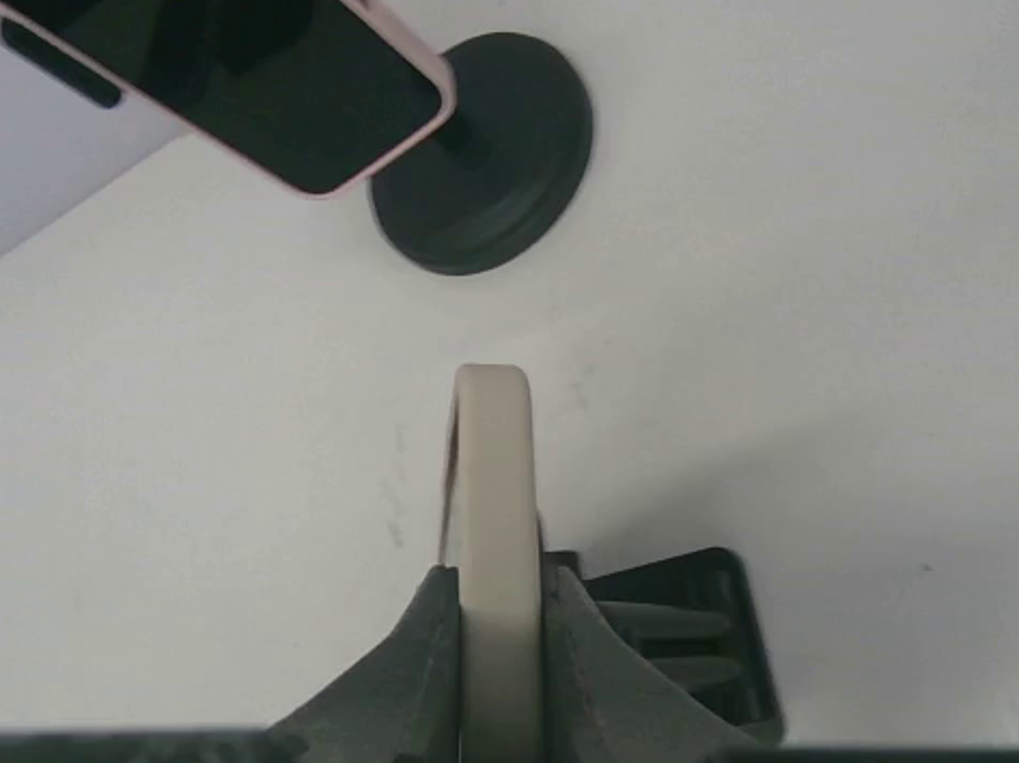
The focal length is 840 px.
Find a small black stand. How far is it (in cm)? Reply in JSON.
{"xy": [483, 186], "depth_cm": 36.5}
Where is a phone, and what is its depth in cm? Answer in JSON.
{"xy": [272, 54], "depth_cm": 25.2}
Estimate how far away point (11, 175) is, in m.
0.519
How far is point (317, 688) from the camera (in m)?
0.371
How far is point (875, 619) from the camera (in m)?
0.269
